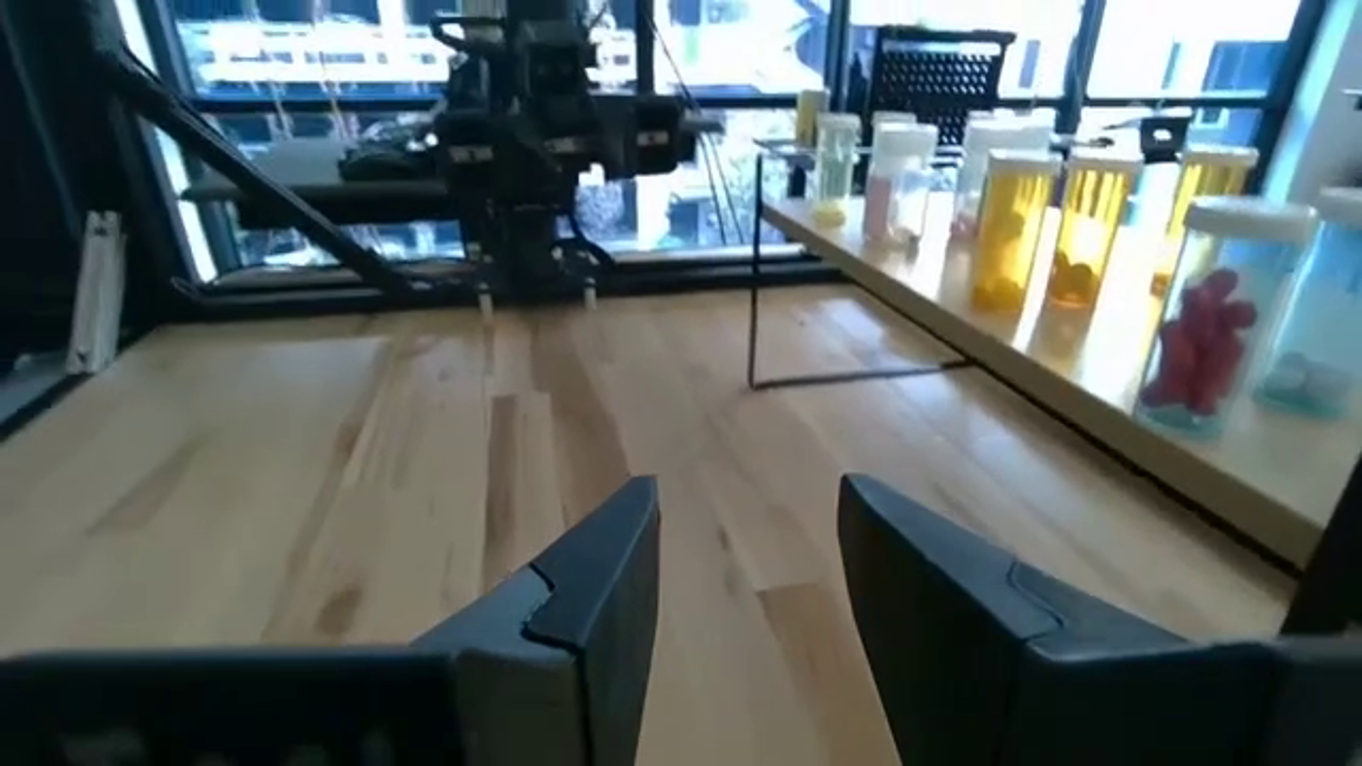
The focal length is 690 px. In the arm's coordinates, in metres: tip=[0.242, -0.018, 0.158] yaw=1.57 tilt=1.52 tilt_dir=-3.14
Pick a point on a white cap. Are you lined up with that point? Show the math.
White cap: at (1226, 215)
Going straight down, the gripper lands: below the image
Gap right in the image: about 0.120 m
Gap up in the image: about 0.078 m
Image right, in the arm's axes = (cos(yaw), sin(yaw)) = (cos(1.57), sin(1.57)) = (0.001, 1.000)
Image up, in the arm's axes = (-sin(yaw), cos(yaw)) = (-1.000, 0.001)
Move = gap right * image right + gap up * image up = 0.120 * (0.001, 1.000) + 0.078 * (-1.000, 0.001) = (-0.078, 0.120) m
New position = tip + move = (0.242, -0.018) + (-0.078, 0.120) = (0.164, 0.102) m
Length of the move = sqrt((-0.078)^2 + 0.120^2) = 0.143 m
Lined up (within 0.02 m)? 0.143 >= 0.02, so no
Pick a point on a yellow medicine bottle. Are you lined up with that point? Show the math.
Yellow medicine bottle: at (1024, 169)
Going straight down, the gripper lands: below the image
Gap right in the image: about 0.111 m
Gap up in the image: about 0.173 m
Image right, in the arm's axes = (cos(yaw), sin(yaw)) = (cos(1.57), sin(1.57)) = (0.001, 1.000)
Image up, in the arm's axes = (-sin(yaw), cos(yaw)) = (-1.000, 0.001)
Move = gap right * image right + gap up * image up = 0.111 * (0.001, 1.000) + 0.173 * (-1.000, 0.001) = (-0.173, 0.111) m
New position = tip + move = (0.242, -0.018) + (-0.173, 0.111) = (0.069, 0.093) m
Length of the move = sqrt((-0.173)^2 + 0.111^2) = 0.206 m
Lined up (within 0.02 m)? 0.206 >= 0.02, so no
